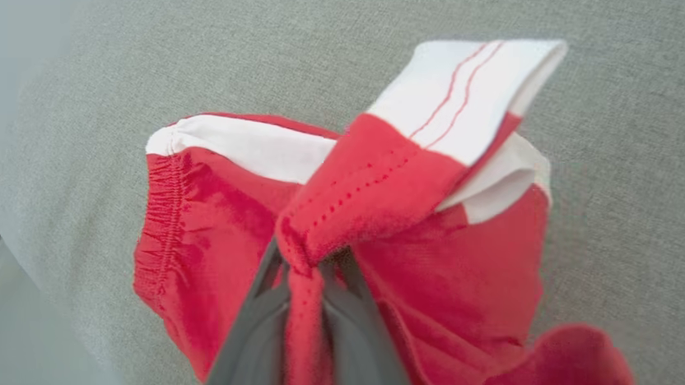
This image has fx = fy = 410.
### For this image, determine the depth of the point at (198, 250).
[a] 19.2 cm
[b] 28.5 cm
a

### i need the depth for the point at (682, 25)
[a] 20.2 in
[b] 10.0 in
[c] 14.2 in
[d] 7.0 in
d

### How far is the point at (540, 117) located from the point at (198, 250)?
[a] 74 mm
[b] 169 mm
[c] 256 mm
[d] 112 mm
b

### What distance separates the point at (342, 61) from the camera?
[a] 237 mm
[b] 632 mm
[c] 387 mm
a

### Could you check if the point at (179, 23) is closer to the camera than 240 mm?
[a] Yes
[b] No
b

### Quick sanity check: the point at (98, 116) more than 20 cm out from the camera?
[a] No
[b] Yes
b

